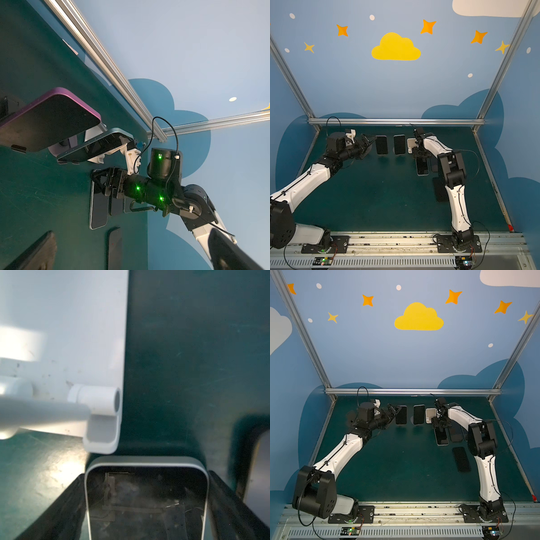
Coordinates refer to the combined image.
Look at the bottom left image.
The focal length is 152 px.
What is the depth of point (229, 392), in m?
0.088
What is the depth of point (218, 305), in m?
0.079
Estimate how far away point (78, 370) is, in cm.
7.8
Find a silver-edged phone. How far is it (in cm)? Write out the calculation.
Position in the image: (145, 503)
Opposite edges: (85, 498), (208, 498)
Size in the image = 208 - 85 = 123 px
Real size ~ 7.0 cm
Distance = focal length * real size / size in the image = 152 * 7.0 / 123 = 8.7 cm
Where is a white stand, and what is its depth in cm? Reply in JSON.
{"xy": [61, 340], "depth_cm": 7.5}
